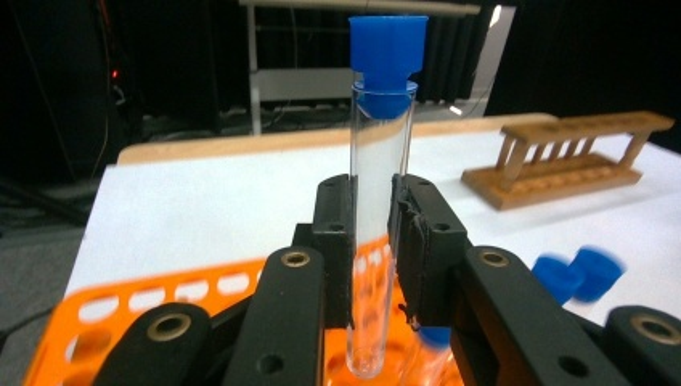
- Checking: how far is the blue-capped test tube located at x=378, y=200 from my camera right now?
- approx. 0.077 meters
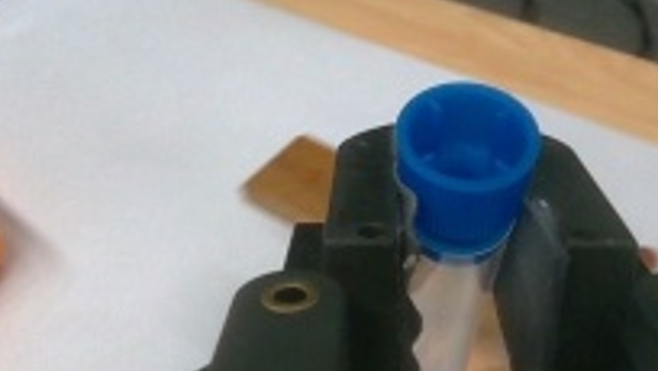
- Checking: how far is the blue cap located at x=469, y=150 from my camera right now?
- approx. 0.079 meters
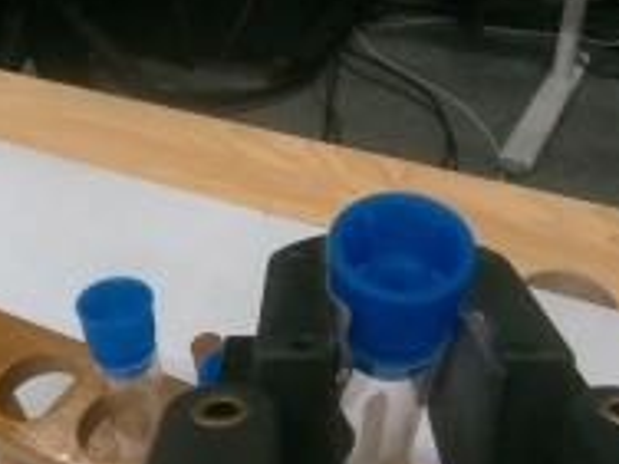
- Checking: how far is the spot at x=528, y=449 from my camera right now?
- approx. 0.071 meters
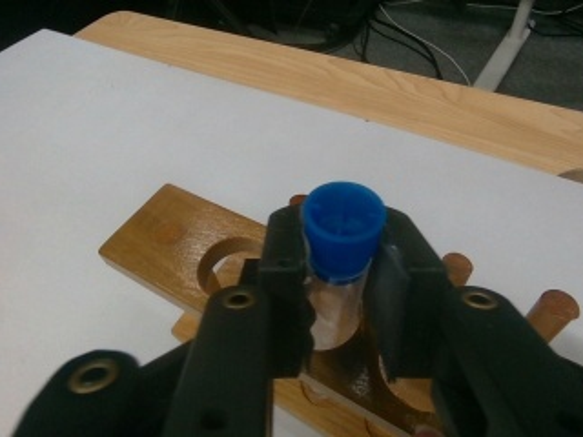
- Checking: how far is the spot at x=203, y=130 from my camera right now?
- approx. 0.302 meters
